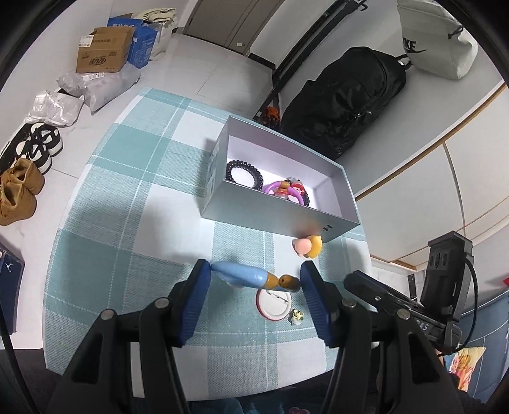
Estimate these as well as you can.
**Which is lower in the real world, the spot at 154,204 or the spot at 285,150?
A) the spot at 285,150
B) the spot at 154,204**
B

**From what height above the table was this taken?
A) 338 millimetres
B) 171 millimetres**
B

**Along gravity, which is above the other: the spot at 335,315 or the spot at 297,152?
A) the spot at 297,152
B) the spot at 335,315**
B

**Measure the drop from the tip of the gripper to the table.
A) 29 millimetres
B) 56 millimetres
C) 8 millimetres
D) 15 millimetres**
B

